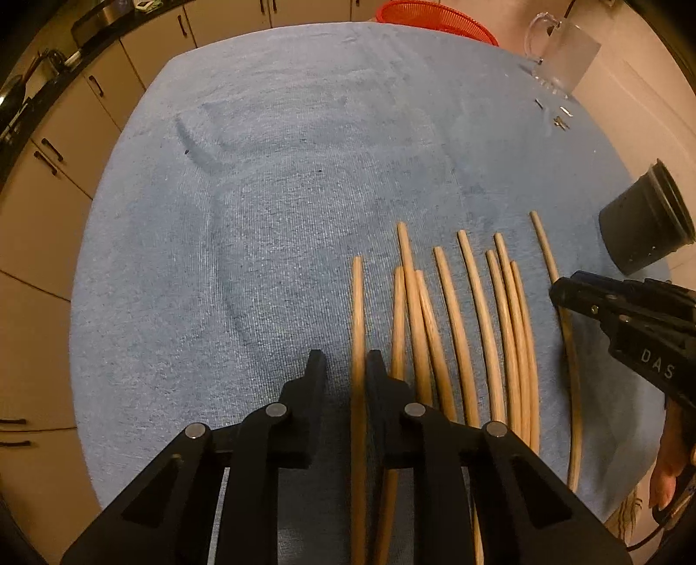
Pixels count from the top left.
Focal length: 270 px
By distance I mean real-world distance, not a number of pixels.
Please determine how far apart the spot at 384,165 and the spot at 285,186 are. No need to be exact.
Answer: About 6 centimeters.
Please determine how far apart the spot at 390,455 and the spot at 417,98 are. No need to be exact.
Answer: About 25 centimeters.
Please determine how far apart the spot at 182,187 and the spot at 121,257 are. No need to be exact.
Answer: About 7 centimeters.
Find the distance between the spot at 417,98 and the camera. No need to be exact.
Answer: About 18 centimeters.
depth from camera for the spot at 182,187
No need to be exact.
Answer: About 15 centimeters.
